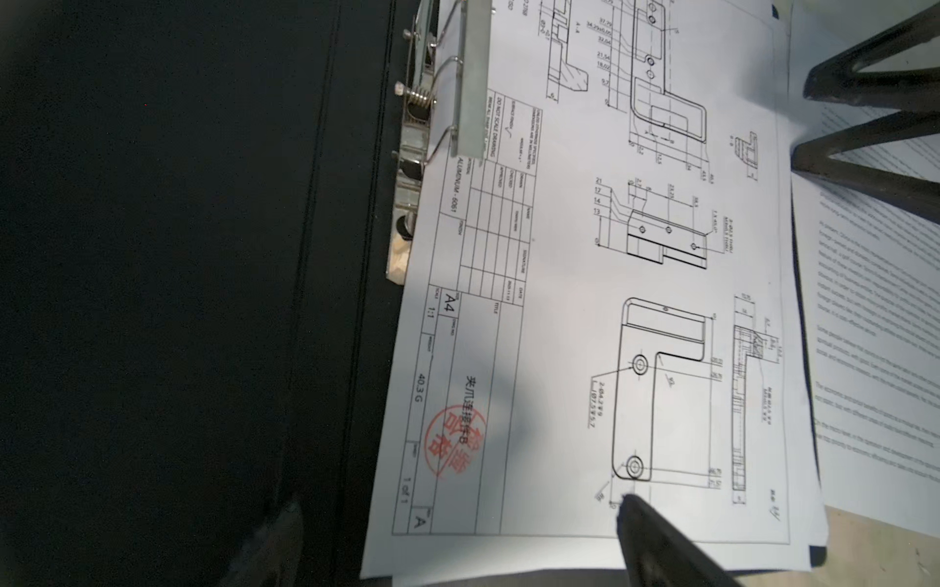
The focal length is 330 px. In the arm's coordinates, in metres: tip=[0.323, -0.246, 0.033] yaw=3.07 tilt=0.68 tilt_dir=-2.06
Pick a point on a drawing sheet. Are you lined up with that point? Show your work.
Drawing sheet: at (592, 368)
Where the gripper would land if lowered straight down: (436, 485)
Offset right in the picture ≈ 0.067 m
Offset up in the picture ≈ 0.037 m
Picture right, in the arm's axes = (cos(yaw), sin(yaw)) = (cos(3.07), sin(3.07)) = (-0.997, 0.072)
Picture up, in the arm's axes = (-sin(yaw), cos(yaw)) = (-0.072, -0.997)
Move = offset right * picture right + offset up * picture up = 0.067 * (-0.997, 0.072) + 0.037 * (-0.072, -0.997) = (-0.069, -0.032) m
New position = tip + move = (0.323, -0.246) + (-0.069, -0.032) = (0.254, -0.278) m
Length of the move = sqrt((-0.069)^2 + (-0.032)^2) = 0.076 m
Lined up (within 0.02 m)? 0.076 >= 0.02, so no
